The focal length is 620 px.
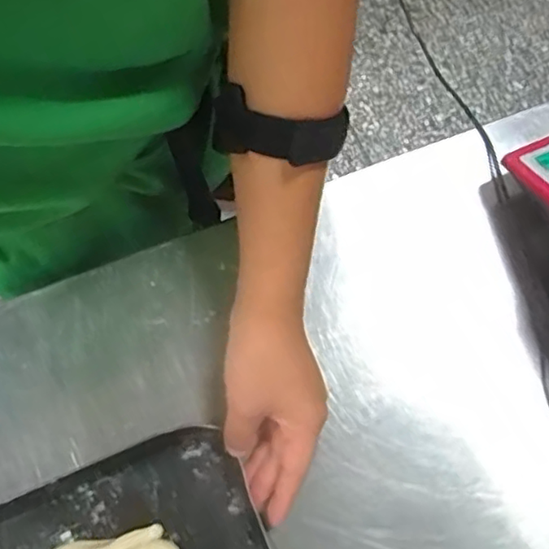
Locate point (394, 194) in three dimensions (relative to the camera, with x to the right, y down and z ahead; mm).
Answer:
(104, -70, 536)

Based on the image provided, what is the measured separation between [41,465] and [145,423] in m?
0.073

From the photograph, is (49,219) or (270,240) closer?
(270,240)

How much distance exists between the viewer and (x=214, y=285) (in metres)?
0.434

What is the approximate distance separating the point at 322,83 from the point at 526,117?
0.243 m

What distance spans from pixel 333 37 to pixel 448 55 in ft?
3.878

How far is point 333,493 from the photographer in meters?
0.402

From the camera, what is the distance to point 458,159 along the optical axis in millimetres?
494

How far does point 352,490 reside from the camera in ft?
1.319

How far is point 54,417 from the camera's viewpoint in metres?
0.415

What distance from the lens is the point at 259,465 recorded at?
389 millimetres

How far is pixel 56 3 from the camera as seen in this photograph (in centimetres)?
23.3

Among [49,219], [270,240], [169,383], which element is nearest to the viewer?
[270,240]

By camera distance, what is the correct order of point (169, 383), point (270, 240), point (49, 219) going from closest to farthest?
point (270, 240), point (49, 219), point (169, 383)

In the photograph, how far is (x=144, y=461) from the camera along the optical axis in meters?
0.403

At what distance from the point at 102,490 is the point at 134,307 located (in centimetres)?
12.0

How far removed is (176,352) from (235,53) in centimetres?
20.9

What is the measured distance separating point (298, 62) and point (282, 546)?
0.290 metres

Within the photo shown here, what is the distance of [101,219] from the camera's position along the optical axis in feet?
1.385

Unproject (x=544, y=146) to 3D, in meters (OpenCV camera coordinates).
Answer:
(0.182, -0.086, 0.415)

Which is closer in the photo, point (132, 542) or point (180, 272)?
point (132, 542)

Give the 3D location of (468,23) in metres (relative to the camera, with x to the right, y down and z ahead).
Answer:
(0.434, -0.562, 1.359)
